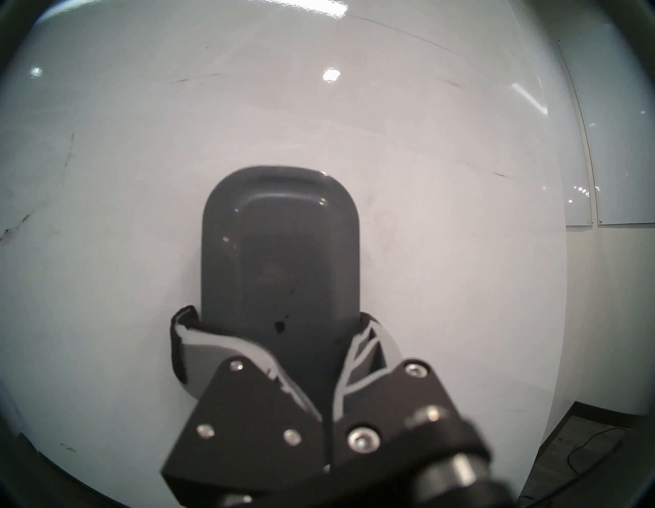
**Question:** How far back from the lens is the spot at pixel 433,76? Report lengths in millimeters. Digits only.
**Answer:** 177

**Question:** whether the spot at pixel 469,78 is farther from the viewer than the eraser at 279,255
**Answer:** Yes.

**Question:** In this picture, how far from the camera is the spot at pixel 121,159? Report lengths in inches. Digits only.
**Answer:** 5.0

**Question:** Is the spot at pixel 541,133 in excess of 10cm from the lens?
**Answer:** Yes.

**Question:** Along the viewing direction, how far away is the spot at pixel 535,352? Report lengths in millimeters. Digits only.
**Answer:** 193

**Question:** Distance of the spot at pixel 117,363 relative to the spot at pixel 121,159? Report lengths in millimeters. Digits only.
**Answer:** 117

